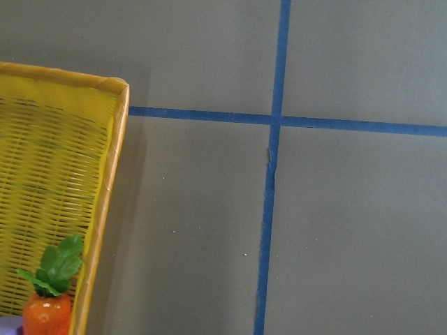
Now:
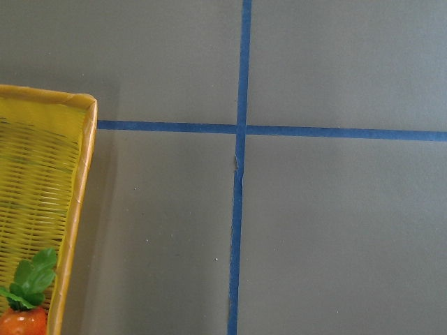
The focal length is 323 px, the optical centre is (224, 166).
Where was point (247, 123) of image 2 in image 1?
[282, 114]
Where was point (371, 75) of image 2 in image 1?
[418, 66]
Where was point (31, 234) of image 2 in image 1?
[58, 220]
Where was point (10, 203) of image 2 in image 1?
[37, 188]
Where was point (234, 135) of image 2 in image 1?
[268, 126]
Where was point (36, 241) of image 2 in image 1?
[62, 227]
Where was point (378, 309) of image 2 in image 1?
[414, 315]
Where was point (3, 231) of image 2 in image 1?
[29, 215]
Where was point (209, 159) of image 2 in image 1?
[241, 150]
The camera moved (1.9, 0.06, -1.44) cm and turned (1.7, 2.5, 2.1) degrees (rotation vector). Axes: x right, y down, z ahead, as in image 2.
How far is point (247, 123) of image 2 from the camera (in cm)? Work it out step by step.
In image 1: (282, 114)
Lens distortion: small
Corrected for the turn = (282, 114) rotated by (-1.7, -2.5, -2.1) degrees = (266, 122)
Disparity in x = 266 - 247 = 19 px
Pixels from centre = 266 - 224 = 42 px
Depth = (focal length * move right - pixels from centre * move ahead) / disparity = (323 * 1.9 - 42 * (-1.44)) / 19 = (613.7 - (-60.48)) / 19 = 674.18 / 19 = 35.5 cm
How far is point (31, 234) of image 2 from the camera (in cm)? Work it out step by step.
In image 1: (58, 220)
Lens distortion: small
Corrected for the turn = (58, 220) rotated by (-1.7, -2.5, -2.1) degrees = (41, 238)
Disparity in x = 41 - 31 = 10 px
Pixels from centre = 41 - 224 = -183 px
Depth = (focal length * move right - pixels from centre * move ahead) / disparity = (323 * 1.9 - (-183) * (-1.44)) / 10 = (613.7 - 263.52) / 10 = 350.18 / 10 = 35.0 cm
